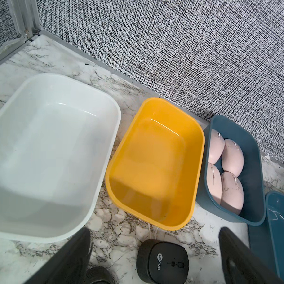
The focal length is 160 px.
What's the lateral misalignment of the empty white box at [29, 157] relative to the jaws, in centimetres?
left: 20.7 centimetres

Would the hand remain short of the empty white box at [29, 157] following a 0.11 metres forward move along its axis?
yes

